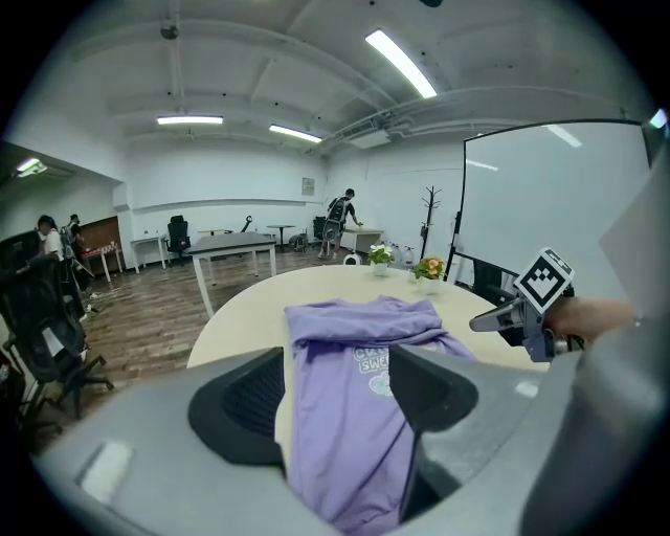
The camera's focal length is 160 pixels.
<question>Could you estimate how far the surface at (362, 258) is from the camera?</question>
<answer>3.97 metres</answer>
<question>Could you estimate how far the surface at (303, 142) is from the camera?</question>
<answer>3.72 metres</answer>
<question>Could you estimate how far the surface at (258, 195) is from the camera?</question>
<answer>3.85 metres</answer>
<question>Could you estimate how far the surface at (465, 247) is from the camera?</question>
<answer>0.97 metres</answer>
